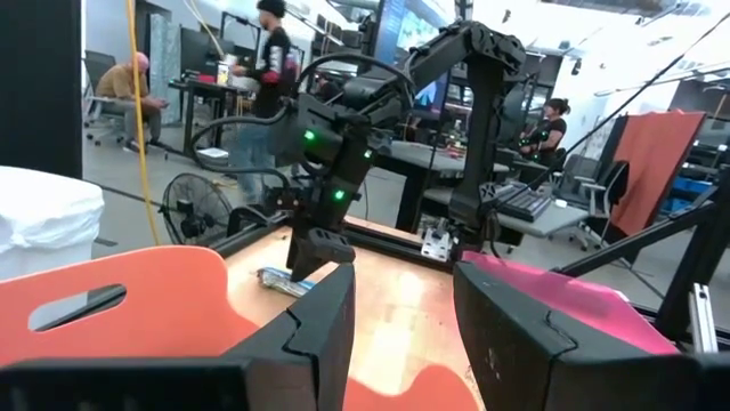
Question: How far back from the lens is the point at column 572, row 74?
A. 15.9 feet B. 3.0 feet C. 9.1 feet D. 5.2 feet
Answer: A

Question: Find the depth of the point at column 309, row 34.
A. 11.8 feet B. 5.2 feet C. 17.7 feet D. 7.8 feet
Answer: C

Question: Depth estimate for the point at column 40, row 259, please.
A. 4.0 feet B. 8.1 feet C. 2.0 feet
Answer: A

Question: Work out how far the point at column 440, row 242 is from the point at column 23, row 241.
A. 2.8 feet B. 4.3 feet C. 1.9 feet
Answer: B

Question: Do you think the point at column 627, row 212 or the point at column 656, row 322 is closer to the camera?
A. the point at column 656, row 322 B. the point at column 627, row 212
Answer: A

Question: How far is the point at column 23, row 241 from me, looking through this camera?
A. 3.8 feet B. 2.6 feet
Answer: A

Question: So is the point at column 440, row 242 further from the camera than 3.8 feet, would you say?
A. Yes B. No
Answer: B

